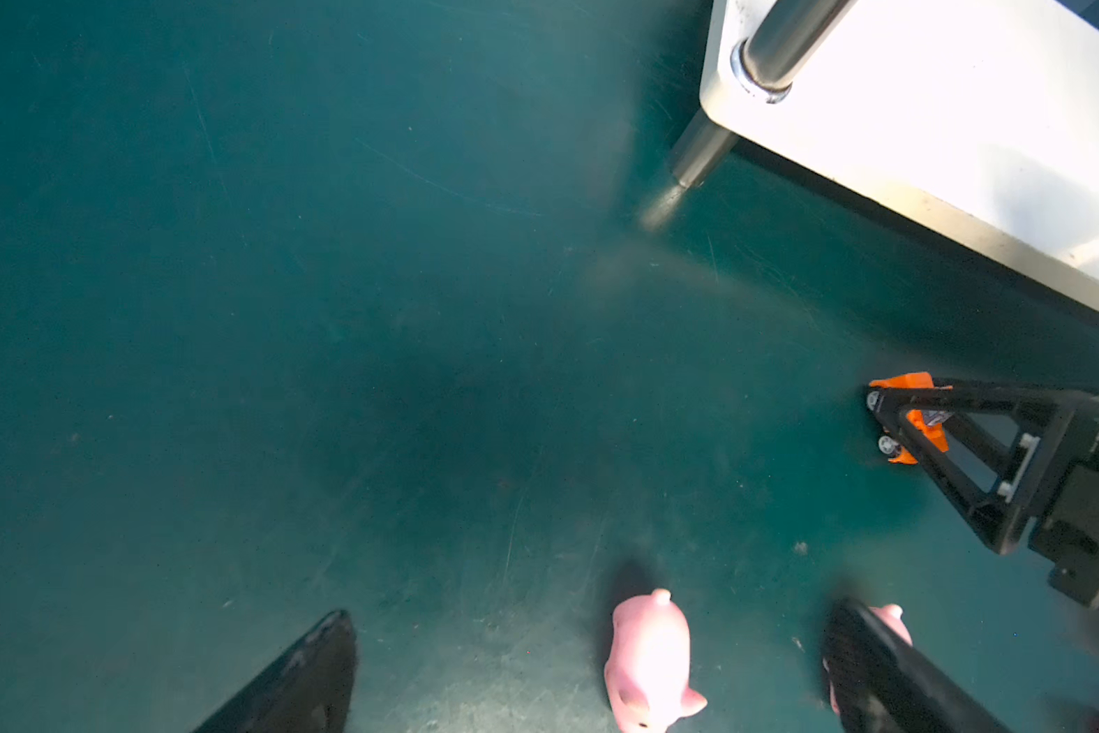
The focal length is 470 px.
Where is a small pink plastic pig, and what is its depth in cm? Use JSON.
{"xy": [650, 693], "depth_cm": 16.8}
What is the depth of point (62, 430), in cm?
15.4
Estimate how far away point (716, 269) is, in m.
0.251
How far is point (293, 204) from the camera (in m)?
0.192
